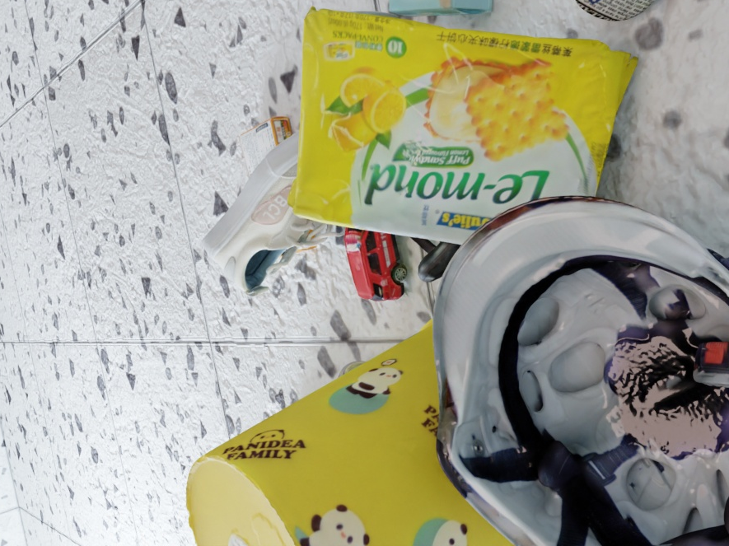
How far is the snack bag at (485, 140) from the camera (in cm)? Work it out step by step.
Endpoints: (299, 116), (607, 153)
Physical span ≈ 22.8 cm
Span in the image = √((607 − 299)² + (153 − 116)²) = 310 px
Focal length ≈ 760 px
Distance = focal length × physical span ÷ span in the image = 760 × 22.8 ÷ 310 = 55.9 cm
